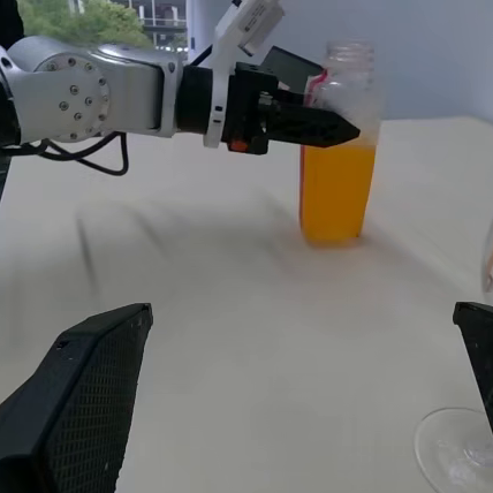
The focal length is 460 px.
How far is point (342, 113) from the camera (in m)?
0.347
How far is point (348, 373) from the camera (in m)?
0.291
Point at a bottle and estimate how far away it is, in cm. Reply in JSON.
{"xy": [336, 173], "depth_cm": 38.2}
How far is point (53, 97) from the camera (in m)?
0.293
